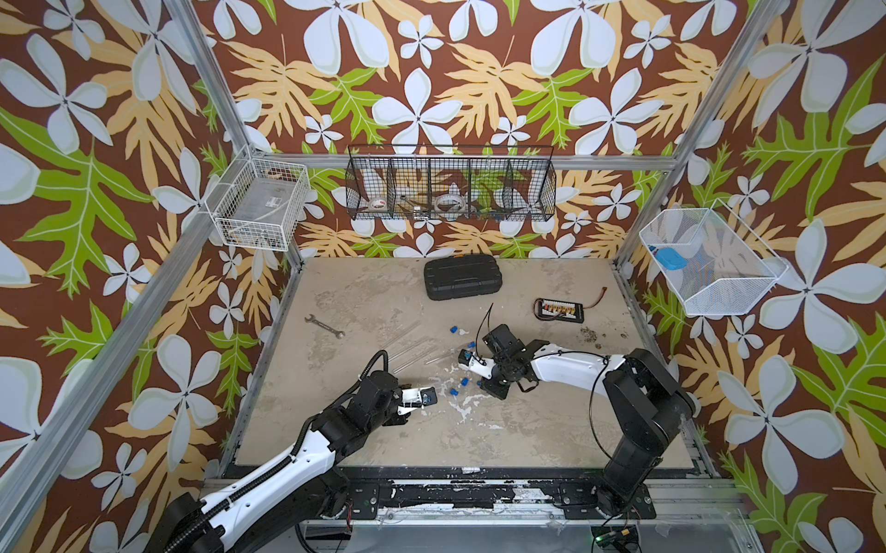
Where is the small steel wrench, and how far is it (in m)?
(311, 318), 1.076 m
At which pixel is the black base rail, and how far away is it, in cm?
(459, 494), 76.8 cm
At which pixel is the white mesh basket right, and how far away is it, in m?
(717, 267), 0.826 m
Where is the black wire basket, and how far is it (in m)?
(408, 183), 1.018 m
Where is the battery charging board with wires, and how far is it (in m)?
(545, 308), 1.079 m
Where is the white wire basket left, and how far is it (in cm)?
(258, 201), 87.0 cm
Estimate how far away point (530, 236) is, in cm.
119.4
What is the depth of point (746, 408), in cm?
74.1
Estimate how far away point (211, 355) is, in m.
0.803
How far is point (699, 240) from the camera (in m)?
0.888
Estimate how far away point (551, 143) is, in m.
0.930
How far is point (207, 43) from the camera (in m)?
0.752
